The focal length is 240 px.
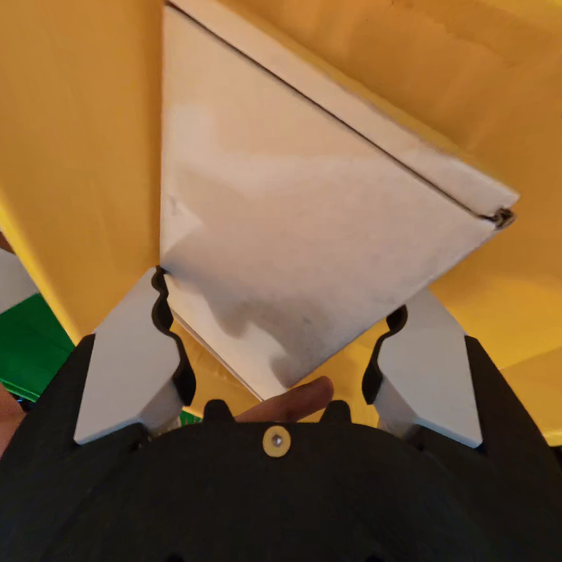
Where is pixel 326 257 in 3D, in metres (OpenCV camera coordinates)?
(0.015, -0.008, 0.078)

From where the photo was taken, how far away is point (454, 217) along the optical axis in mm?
60

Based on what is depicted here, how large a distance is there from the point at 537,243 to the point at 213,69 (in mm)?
165

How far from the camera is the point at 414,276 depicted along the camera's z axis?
71 mm

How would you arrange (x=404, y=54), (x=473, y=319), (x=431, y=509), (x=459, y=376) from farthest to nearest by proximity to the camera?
1. (x=473, y=319)
2. (x=404, y=54)
3. (x=459, y=376)
4. (x=431, y=509)

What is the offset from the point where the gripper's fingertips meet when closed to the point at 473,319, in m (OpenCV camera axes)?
(0.130, 0.041, 0.007)

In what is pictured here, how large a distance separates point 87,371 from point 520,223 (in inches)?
7.46

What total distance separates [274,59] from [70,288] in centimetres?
11.0

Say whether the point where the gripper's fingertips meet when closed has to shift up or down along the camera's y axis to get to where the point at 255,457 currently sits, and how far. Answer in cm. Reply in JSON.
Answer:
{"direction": "down", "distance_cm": 5.0}

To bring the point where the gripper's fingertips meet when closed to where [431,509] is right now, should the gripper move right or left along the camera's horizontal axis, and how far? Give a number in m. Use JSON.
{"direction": "right", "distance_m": 0.026}

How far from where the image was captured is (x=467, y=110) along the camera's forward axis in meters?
0.098

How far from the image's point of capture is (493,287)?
0.465 feet

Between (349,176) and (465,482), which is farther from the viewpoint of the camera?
(349,176)

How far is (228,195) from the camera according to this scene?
86 mm

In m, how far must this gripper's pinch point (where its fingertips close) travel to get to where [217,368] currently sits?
0.091

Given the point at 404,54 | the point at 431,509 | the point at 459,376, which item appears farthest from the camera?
the point at 404,54

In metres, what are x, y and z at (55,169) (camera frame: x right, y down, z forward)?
(-0.066, -0.033, 0.069)

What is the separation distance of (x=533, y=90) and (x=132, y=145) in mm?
152

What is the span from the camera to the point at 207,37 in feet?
0.216

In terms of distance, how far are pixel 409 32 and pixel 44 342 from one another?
0.434 metres

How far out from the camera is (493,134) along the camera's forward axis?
10.0 centimetres

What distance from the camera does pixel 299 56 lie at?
0.065m

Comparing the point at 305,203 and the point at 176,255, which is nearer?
the point at 305,203

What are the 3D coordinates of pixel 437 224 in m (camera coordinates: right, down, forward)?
(0.042, -0.015, 0.063)

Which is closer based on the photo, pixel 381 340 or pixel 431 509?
pixel 431 509

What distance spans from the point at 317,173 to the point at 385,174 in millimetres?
20

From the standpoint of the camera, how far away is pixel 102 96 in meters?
0.069
